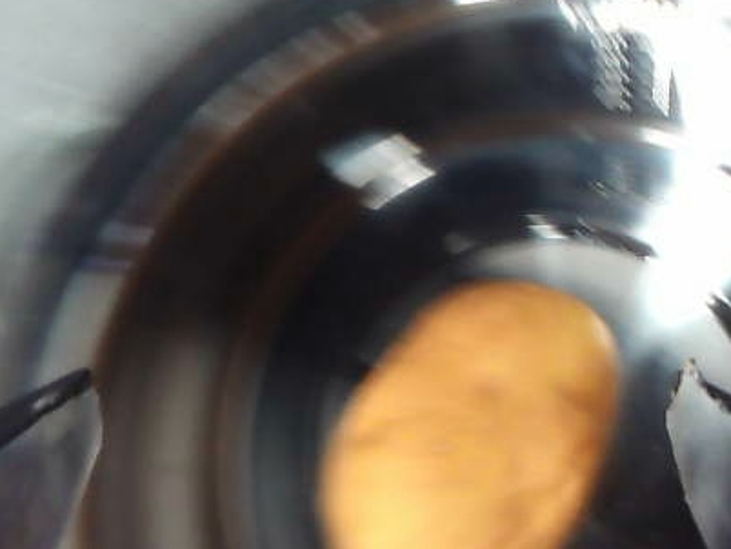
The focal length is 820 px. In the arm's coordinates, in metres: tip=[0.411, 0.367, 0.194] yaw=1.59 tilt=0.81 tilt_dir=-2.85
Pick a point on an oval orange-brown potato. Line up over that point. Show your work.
Oval orange-brown potato: pixel (468, 444)
Where the gripper would land: (453, 446)
Error right in the picture ≈ 0.004 m
Error up in the picture ≈ 0.000 m
Picture right, in the arm's axes = (cos(yaw), sin(yaw)) = (cos(1.59), sin(1.59)) = (-0.019, 1.000)
Picture up, in the arm's axes = (-sin(yaw), cos(yaw)) = (-1.000, -0.019)
Move = error right · picture right + error up · picture up = 0.004 · (-0.019, 1.000) + 0.000 · (-1.000, -0.019) = (0.000, 0.004) m
Goal = tip + move = (0.411, 0.367) + (0.000, 0.004) = (0.411, 0.371) m
Length of the move = √(0.000² + 0.004²) = 0.004 m
Already lined up (within 0.02 m)? 0.004 < 0.02, so yes
